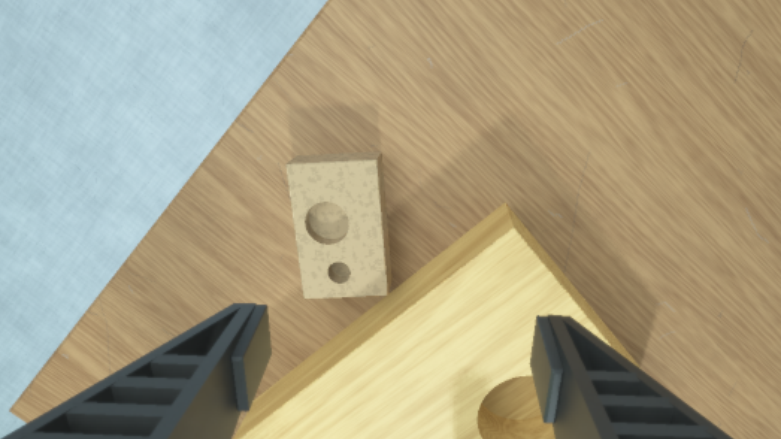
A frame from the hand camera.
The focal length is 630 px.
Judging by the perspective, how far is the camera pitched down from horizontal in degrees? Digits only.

74

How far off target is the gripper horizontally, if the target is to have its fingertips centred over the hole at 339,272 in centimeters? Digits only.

7.7

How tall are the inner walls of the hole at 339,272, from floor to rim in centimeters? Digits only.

1.0

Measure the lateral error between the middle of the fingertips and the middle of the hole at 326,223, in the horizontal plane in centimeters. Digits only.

6.2

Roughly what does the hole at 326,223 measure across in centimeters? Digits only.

2.2

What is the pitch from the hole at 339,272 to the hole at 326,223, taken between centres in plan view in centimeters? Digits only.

2.6

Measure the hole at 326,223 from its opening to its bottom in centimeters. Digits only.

1.0

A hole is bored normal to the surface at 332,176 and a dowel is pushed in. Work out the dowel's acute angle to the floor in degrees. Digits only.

90

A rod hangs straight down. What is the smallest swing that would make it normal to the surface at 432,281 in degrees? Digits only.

89

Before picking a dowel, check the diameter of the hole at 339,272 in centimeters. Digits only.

1.2

